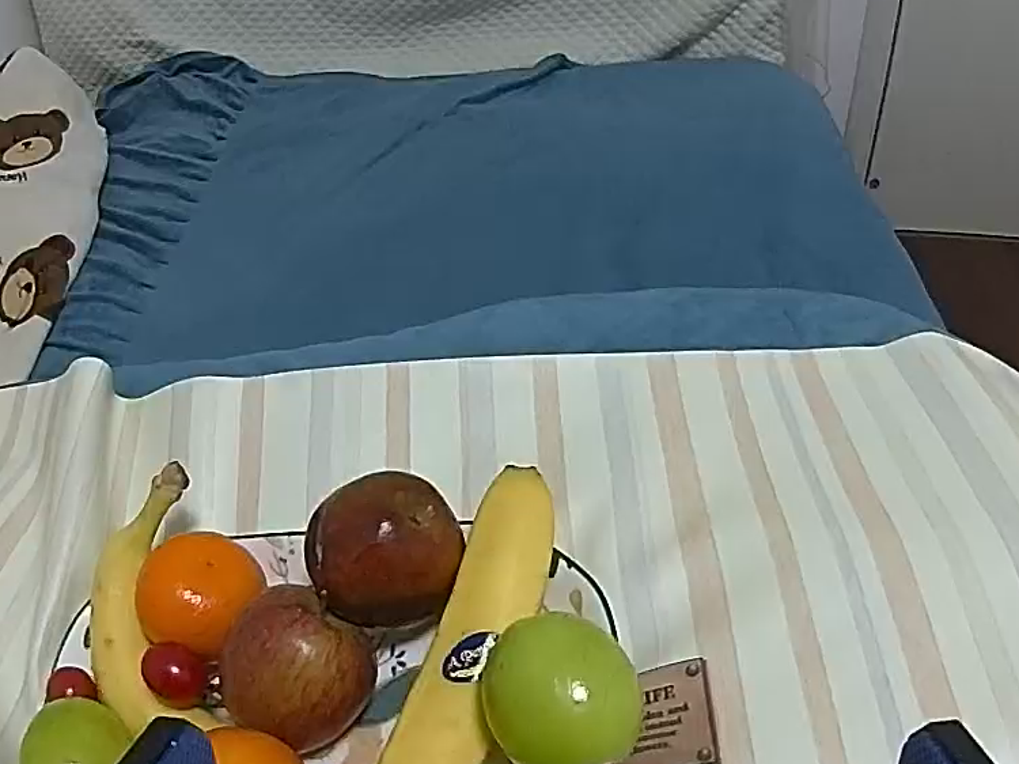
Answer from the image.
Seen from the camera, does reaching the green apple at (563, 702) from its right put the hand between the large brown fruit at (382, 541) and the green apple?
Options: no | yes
no
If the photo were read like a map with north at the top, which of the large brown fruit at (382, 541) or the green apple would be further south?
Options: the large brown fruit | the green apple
the green apple
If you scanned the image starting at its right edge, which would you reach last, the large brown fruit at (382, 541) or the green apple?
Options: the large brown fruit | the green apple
the large brown fruit
